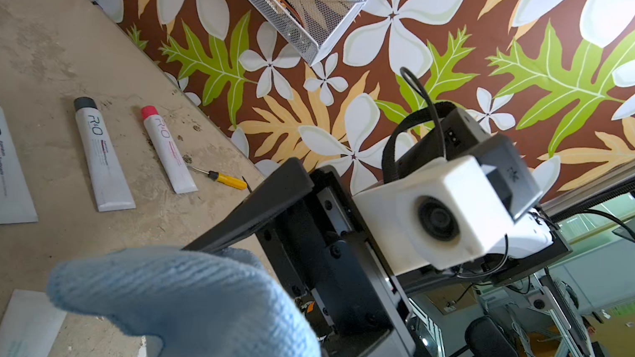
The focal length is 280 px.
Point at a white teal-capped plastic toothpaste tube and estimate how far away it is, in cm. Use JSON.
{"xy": [111, 190], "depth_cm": 40.8}
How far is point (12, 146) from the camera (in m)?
0.34
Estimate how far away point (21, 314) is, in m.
0.29
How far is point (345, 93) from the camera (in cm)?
62.2
